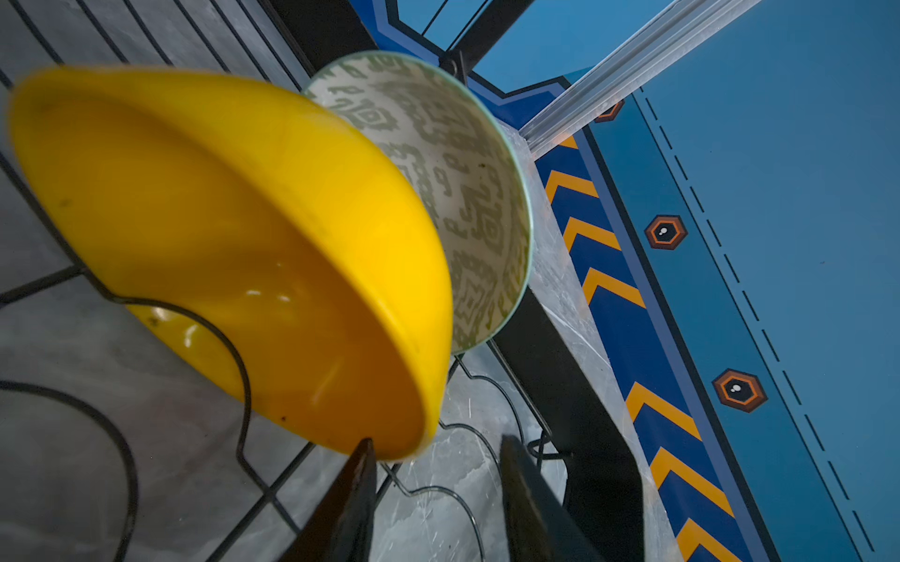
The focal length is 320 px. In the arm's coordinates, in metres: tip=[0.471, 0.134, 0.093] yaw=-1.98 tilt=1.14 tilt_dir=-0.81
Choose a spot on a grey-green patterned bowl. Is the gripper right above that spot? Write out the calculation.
Grey-green patterned bowl: pixel (463, 195)
Where the gripper would land: (334, 459)
Gap right in the picture: about -0.002 m
Gap up in the picture: about 0.086 m
Picture right, in the arm's axes = (cos(yaw), sin(yaw)) = (cos(-1.98), sin(-1.98)) = (-0.398, -0.917)
Picture up, in the arm's axes = (-sin(yaw), cos(yaw)) = (0.917, -0.398)
Move = gap right * picture right + gap up * picture up = -0.002 * (-0.398, -0.917) + 0.086 * (0.917, -0.398) = (0.080, -0.032) m
Target = tip + move = (0.471, 0.134) + (0.080, -0.032) = (0.551, 0.102) m
Length of the move = sqrt(0.080^2 + (-0.032)^2) = 0.086 m
Lined up (within 0.02 m)? 0.086 >= 0.02, so no
